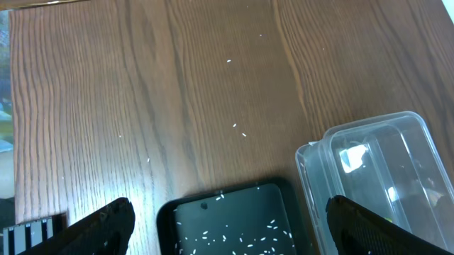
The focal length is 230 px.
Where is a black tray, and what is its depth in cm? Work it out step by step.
Pixel: (220, 218)
Edge pixels: (157, 216), (301, 216)
Span in the image = 301 - 157 = 144 px
Actual span ~ 20.6 cm
Depth = focal length * actual span / span in the image = 230 * 20.6 / 144 = 32.9 cm
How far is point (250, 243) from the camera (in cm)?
32.5
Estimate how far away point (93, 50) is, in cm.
37.3
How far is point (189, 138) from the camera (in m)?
0.35
